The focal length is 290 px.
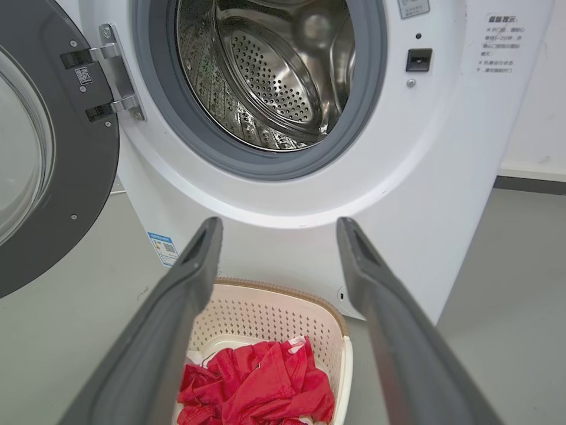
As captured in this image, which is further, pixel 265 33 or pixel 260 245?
pixel 265 33

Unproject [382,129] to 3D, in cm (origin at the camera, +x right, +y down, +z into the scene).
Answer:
(11.8, -10.0, 35.4)

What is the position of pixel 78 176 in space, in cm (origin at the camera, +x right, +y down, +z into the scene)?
(-30.1, -5.3, 41.5)

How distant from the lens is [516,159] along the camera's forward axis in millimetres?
835

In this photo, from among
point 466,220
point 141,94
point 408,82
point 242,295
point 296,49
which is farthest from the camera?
point 296,49

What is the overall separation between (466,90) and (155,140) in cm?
45.0

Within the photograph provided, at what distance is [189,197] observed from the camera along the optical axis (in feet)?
1.714

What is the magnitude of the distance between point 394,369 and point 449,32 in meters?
0.317

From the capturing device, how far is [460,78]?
0.914 feet

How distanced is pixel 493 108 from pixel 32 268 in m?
0.622

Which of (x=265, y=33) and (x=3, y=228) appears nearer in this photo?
(x=3, y=228)

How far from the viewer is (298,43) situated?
2.218 ft

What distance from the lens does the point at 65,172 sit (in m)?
0.397

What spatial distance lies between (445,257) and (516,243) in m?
0.473

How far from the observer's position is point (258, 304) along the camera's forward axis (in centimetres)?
52.7

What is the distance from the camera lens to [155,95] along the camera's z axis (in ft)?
1.447

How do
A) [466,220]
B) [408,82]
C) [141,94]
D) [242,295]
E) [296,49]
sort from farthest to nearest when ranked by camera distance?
[296,49], [242,295], [141,94], [466,220], [408,82]

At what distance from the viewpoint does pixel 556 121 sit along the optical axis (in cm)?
75.0

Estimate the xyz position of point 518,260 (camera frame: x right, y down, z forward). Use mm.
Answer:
(550, 112, 688)

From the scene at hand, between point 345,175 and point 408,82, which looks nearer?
point 408,82

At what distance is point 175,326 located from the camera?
0.234 ft

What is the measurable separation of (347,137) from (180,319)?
0.341 metres

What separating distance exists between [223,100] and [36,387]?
2.417 feet
